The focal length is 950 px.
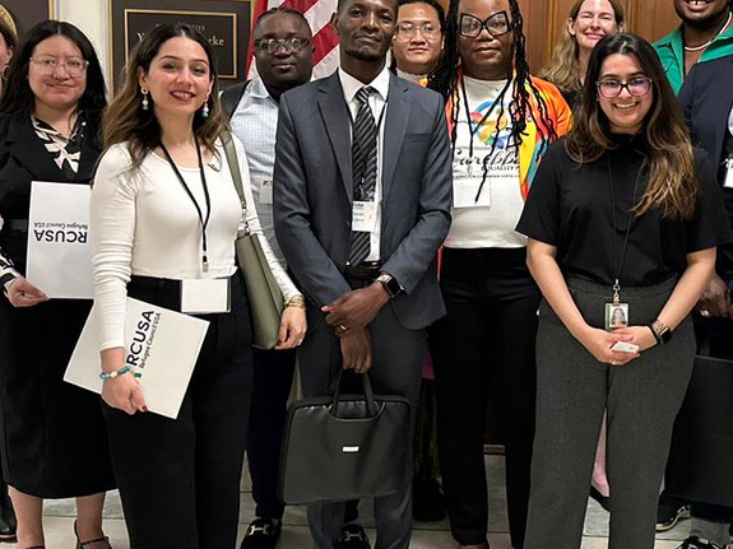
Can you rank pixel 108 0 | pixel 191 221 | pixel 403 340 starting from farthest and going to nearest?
1. pixel 108 0
2. pixel 403 340
3. pixel 191 221

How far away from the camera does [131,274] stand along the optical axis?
2327mm

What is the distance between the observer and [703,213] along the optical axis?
90.9 inches

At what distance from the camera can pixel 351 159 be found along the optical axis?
8.75ft

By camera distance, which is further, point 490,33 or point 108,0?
point 108,0

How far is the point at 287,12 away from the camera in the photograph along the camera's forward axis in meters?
3.23

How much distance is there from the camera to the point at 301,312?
253cm

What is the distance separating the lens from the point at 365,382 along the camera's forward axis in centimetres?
267

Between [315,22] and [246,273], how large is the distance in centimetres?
152

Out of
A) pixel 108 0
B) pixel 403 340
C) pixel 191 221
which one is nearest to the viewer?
pixel 191 221

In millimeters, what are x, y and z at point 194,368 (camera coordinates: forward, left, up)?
(2366, 400, -221)

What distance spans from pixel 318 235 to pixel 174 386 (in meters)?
0.61

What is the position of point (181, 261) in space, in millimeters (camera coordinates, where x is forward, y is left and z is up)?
(2324, 425, 33)

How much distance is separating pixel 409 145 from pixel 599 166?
576 mm

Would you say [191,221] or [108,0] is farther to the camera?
[108,0]

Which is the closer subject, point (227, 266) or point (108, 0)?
point (227, 266)

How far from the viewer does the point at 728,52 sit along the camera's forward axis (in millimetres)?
2924

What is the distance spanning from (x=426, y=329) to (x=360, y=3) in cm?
97

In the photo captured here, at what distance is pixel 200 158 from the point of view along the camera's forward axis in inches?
93.7

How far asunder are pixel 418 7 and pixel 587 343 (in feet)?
4.16

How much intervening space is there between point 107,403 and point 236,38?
1.93 metres

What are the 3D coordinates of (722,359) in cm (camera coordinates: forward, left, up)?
(258, -100, -24)

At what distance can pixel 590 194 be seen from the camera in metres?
2.34
